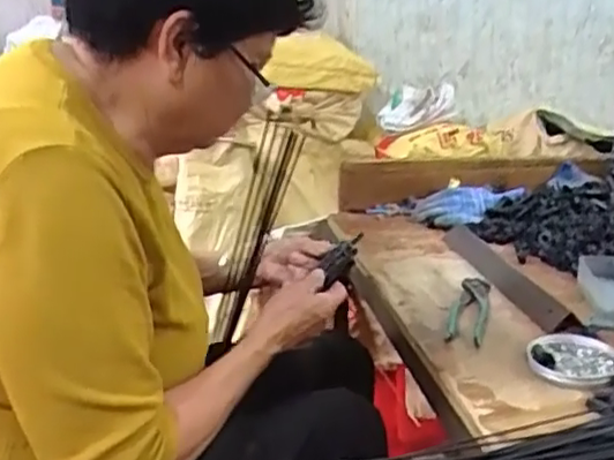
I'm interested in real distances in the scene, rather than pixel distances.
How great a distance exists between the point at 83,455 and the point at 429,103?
1888 mm

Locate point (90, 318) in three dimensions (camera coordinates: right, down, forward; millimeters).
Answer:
(-171, 70, 580)

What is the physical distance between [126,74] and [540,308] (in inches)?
19.91

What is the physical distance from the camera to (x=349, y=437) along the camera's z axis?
0.78m

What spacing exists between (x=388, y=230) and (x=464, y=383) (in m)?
0.44

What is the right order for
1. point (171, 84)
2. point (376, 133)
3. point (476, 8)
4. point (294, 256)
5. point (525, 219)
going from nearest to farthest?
point (171, 84)
point (294, 256)
point (525, 219)
point (376, 133)
point (476, 8)

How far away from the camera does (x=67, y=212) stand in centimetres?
57.5

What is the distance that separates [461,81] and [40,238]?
90.22 inches

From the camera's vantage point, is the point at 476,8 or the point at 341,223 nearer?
the point at 341,223

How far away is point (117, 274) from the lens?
600 millimetres

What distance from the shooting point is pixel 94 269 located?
0.58m

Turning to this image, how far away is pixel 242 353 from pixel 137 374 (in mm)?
145

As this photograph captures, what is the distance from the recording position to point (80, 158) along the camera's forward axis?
23.59 inches

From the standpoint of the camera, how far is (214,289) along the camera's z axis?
0.99 metres

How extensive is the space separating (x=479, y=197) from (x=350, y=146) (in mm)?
1206

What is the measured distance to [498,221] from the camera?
3.592ft

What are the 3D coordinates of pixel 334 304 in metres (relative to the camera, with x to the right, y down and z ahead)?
(0.031, 0.085, 0.824)

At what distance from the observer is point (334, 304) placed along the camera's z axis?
0.82 meters

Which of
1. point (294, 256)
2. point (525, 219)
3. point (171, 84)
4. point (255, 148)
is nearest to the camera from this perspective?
point (171, 84)

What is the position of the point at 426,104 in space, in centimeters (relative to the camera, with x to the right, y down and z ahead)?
(38.4, -40.4, 231.6)

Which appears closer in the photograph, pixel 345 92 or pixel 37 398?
pixel 37 398

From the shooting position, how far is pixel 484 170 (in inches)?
46.33

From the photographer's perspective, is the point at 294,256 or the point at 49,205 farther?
the point at 294,256
